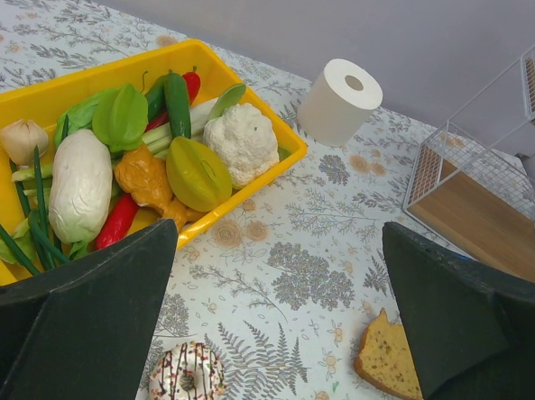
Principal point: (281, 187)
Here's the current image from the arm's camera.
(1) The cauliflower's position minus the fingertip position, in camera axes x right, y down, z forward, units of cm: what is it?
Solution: (-5.0, -7.1, 28.2)
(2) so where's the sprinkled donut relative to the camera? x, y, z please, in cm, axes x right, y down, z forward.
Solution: (-9.1, 17.6, 33.1)
